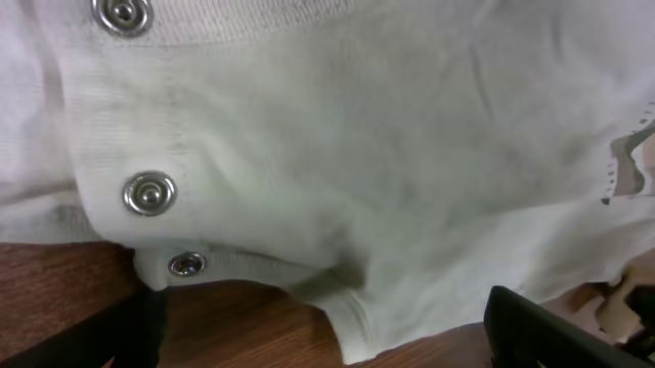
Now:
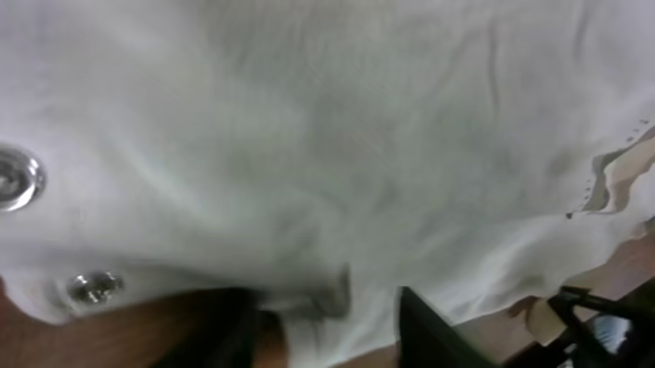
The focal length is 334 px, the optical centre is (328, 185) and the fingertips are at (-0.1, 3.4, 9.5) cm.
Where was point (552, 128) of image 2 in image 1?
[555, 123]
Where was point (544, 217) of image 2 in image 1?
[567, 203]
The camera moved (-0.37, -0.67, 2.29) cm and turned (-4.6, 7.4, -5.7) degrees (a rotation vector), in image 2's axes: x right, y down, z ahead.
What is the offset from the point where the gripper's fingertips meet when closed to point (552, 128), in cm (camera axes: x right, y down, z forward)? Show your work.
In image 1: (555, 123)
Lens distortion: small
Corrected for the turn = (555, 123) rotated by (4.6, -7.4, 5.7) degrees = (505, 120)
Parallax in x = 505 - 552 = -47 px
Pixels from centre = 505 - 328 = 177 px
Depth = (focal length × move right - pixels from centre × move ahead) / parallax = (334 × (-0.37) - 177 × 2.29) / (-47) = (-123.58 - 405.33) / (-47) = -528.91 / (-47) = 11.3 cm
Right of the camera = (x - centre x) × depth / focal length = (552 - 328) × 11.3 / 334 = 7.6 cm
Down from the camera = (y - centre y) × depth / focal length = (128 - 185) × 11.3 / 334 = -1.9 cm
Offset = (right, down, depth) - fingertips = (7.6, -1.9, 11.3) - (-0.1, 3.4, 9.5) = (7.7, -5.3, 1.8) cm
Between the fingers? no
